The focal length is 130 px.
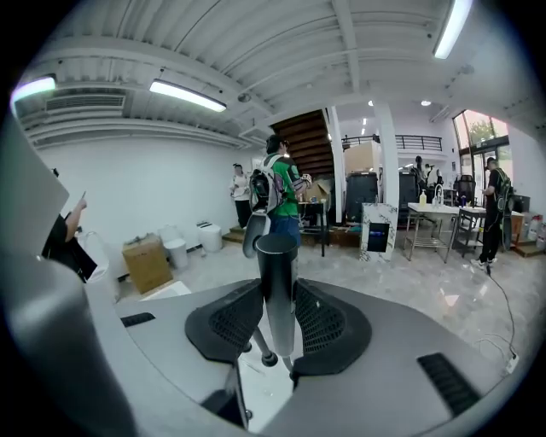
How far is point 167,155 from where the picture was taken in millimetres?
2038

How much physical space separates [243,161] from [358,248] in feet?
12.97

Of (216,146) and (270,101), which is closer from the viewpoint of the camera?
(270,101)

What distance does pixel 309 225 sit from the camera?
2594 millimetres

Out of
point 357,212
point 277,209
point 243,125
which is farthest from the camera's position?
point 243,125

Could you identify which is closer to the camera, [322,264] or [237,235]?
[322,264]

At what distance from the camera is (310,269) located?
1719 millimetres

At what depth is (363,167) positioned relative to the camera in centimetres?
294.2

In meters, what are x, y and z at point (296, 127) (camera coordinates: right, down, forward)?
(0.465, -2.191, 2.788)

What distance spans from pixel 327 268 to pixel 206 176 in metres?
3.23

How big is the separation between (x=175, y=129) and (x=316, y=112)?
2909mm

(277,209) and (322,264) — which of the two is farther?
(322,264)

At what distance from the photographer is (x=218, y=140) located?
2.85 metres

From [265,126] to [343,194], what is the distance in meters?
2.36

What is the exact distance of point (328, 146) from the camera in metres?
3.14

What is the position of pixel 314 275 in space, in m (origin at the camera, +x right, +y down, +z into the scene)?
(0.486, 0.774, 1.583)

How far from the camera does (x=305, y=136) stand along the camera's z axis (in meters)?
2.95

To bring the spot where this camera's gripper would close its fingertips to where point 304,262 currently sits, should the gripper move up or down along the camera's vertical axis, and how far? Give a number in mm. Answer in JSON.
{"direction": "down", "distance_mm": 653}

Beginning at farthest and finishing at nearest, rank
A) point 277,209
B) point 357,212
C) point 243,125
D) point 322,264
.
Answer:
1. point 243,125
2. point 357,212
3. point 322,264
4. point 277,209

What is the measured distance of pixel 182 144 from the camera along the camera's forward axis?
2.28m

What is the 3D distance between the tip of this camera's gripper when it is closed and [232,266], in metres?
2.13

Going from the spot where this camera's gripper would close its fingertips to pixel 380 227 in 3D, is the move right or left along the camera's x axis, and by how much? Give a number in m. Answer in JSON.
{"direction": "right", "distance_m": 1.434}

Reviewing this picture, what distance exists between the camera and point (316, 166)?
150.80 inches

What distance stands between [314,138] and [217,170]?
2690 millimetres

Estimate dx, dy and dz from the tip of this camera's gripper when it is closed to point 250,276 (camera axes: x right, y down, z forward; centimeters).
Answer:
(-37.1, 78.8, 157.3)

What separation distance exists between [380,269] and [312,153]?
3.24m

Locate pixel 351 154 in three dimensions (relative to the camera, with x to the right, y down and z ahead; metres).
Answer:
(2.202, -1.856, 3.295)
